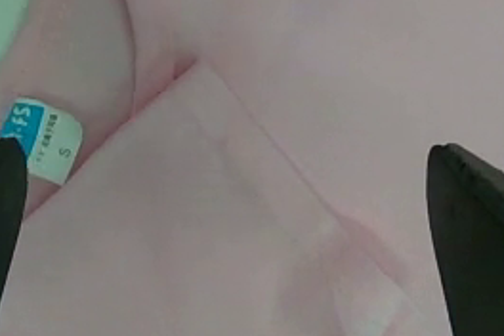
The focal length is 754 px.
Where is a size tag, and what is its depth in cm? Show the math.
Location: (39, 136)
Endpoints: (3, 126), (76, 155)
Size in pixels = sqrt((76 - 3)^2 + (155 - 126)^2) = 79 px
Real size ≈ 2.7 cm
Depth = focal length * real size / size in pixels = 754 * 2.7 / 79 = 25.8 cm
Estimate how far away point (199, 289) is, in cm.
29.7
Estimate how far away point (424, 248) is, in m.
0.334
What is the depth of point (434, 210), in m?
0.144
